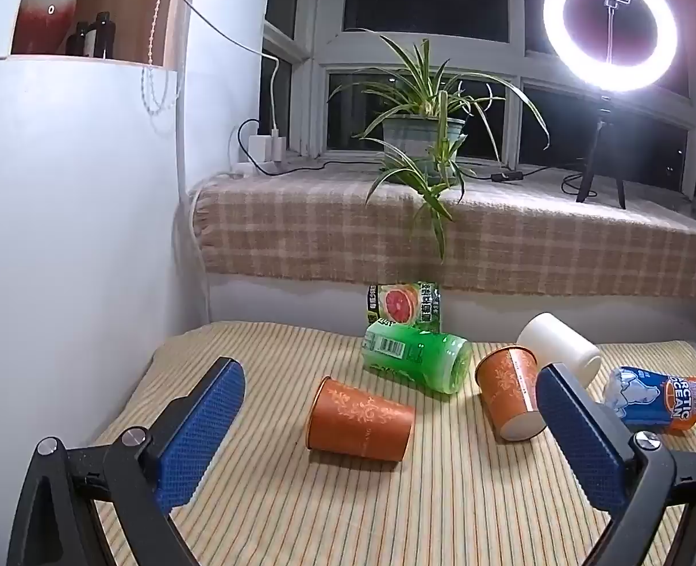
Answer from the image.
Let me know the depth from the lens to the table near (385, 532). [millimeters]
The table near (385, 532) sits about 229 millimeters away.
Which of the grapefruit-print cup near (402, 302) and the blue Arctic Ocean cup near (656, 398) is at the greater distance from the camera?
The grapefruit-print cup, by depth.
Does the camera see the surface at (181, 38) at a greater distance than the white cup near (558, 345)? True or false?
true
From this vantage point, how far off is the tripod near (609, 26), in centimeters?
Close to 36.8 centimeters.
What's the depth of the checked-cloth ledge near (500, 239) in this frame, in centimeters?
About 45.9 centimeters from the camera.
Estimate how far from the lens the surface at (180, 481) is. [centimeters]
I'd estimate 6.9 centimeters.
